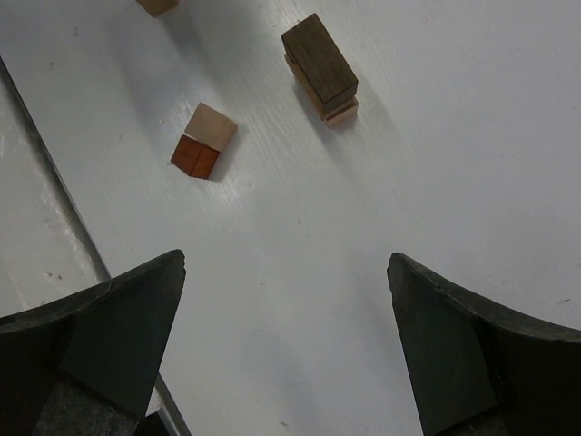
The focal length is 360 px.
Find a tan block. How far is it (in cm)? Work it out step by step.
Location: (209, 126)
Endpoints: (192, 117), (230, 138)
Apparent span = √((230 - 192)² + (138 - 117)²) = 43 px
True span ≈ 3.8 cm
Depth = focal length · true span / apparent span = 360 · 3.8 / 43 = 31.8 cm
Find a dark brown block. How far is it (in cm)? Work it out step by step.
Location: (310, 45)
Endpoints: (304, 74), (340, 52)
Apparent span = √((340 - 304)² + (74 - 52)²) = 42 px
True span ≈ 2.9 cm
Depth = focal length · true span / apparent span = 360 · 2.9 / 42 = 24.9 cm
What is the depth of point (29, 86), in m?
0.36
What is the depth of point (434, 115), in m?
0.31
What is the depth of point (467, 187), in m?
0.31
